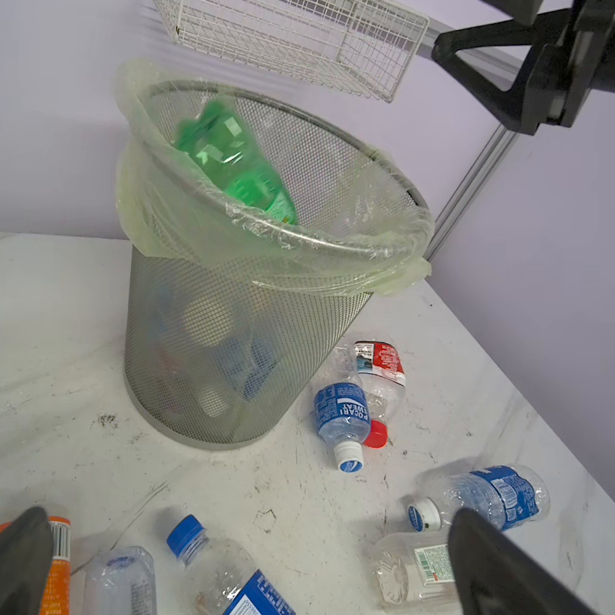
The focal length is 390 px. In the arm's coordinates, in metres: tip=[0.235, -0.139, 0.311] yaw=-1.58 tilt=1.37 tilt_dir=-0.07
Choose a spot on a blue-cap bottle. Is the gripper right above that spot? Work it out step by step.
Blue-cap bottle: pixel (236, 596)
Going straight down, the gripper lands: below the image
Offset right in the image ~ 0.064 m
Offset up in the image ~ 0.063 m
Image right, in the arm's axes = (cos(yaw), sin(yaw)) = (cos(-1.58), sin(-1.58)) = (-0.009, -1.000)
Image up, in the arm's axes = (-sin(yaw), cos(yaw)) = (1.000, -0.009)
Move = offset right * image right + offset up * image up = 0.064 * (-0.009, -1.000) + 0.063 * (1.000, -0.009) = (0.062, -0.065) m
New position = tip + move = (0.235, -0.139) + (0.062, -0.065) = (0.297, -0.204) m
Distance to move = sqrt(0.062**2 + (-0.065)**2) = 0.090 m
Lined up (within 0.02 m)? 0.090 >= 0.02, so no
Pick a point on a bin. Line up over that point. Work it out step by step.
Bin: pixel (218, 339)
Going straight down, the gripper lands: below the image
Offset right in the image ~ 0.009 m
Offset up in the image ~ 0.192 m
Image right, in the arm's axes = (cos(yaw), sin(yaw)) = (cos(-1.58), sin(-1.58)) = (-0.009, -1.000)
Image up, in the arm's axes = (-sin(yaw), cos(yaw)) = (1.000, -0.009)
Move = offset right * image right + offset up * image up = 0.009 * (-0.009, -1.000) + 0.192 * (1.000, -0.009) = (0.192, -0.011) m
New position = tip + move = (0.235, -0.139) + (0.192, -0.011) = (0.427, -0.150) m
Distance to move = sqrt(0.192**2 + (-0.011)**2) = 0.192 m
Lined up before the move (within 0.02 m)? 0.192 >= 0.02, so no
